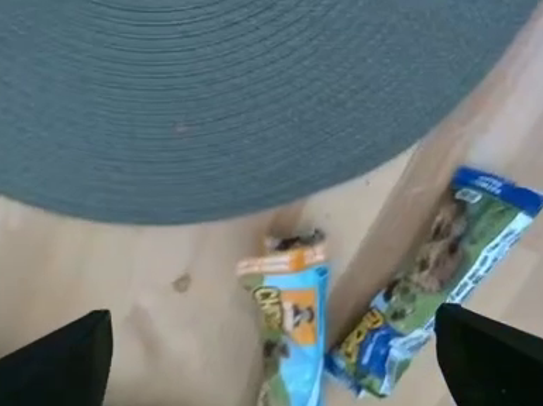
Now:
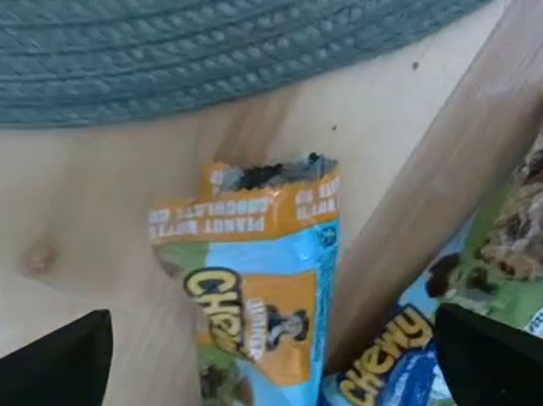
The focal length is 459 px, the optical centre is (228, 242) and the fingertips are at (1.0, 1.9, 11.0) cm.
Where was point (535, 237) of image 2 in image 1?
[432, 270]
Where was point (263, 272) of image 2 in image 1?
[290, 288]
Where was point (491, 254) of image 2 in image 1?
[411, 278]
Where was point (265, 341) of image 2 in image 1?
[293, 322]
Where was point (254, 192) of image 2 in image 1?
[286, 250]
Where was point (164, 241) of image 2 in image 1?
[243, 275]
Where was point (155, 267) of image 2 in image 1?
[239, 287]
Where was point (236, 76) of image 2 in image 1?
[275, 196]
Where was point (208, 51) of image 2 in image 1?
[261, 186]
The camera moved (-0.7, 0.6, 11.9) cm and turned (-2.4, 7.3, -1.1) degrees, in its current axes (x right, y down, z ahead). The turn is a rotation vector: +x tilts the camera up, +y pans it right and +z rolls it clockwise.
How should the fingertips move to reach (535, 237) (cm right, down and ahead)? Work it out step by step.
Same point in image 1: (432, 270)
Lens distortion: small
With the camera's turn undone = (432, 270) rotated by (2.4, -7.3, 1.1) degrees = (365, 253)
Disparity in x = 365 - 535 = -170 px
Pixels from centre = 365 - 228 = 137 px
Depth = (focal length · move right - pixels from centre · move ahead) / disparity = (459 · (-0.7) - 137 · 11.9) / (-170) = (-321.3 - 1630.3) / (-170) = -1951.6 / (-170) = 11.5 cm
Right of the camera = (x - centre x) · depth / focal length = (535 - 228) · 11.5 / 459 = 7.7 cm
Down from the camera = (y - centre y) · depth / focal length = (237 - 242) · 11.5 / 459 = -0.1 cm
Offset = (right, down, depth) - fingertips = (7.7, -0.1, 11.5) - (1.0, 1.9, 11.0) = (6.7, -2.0, 0.5) cm
Is that point where the fingertips would close? no
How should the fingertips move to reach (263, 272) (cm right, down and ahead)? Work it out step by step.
Same point in image 1: (290, 288)
Lens distortion: small
With the camera's turn undone = (290, 288) rotated by (2.4, -7.3, 1.1) degrees = (230, 269)
Disparity in x = 230 - 263 = -33 px
Pixels from centre = 230 - 228 = 2 px
Depth = (focal length · move right - pixels from centre · move ahead) / disparity = (459 · (-0.7) - 2 · 11.9) / (-33) = (-321.3 - 23.8) / (-33) = -345.1 / (-33) = 10.5 cm
Right of the camera = (x - centre x) · depth / focal length = (263 - 228) · 10.5 / 459 = 0.8 cm
Down from the camera = (y - centre y) · depth / focal length = (272 - 242) · 10.5 / 459 = 0.7 cm
Offset = (right, down, depth) - fingertips = (0.8, 0.7, 10.5) - (1.0, 1.9, 11.0) = (-0.2, -1.2, -0.5) cm
Is that point where the fingertips would close? maybe
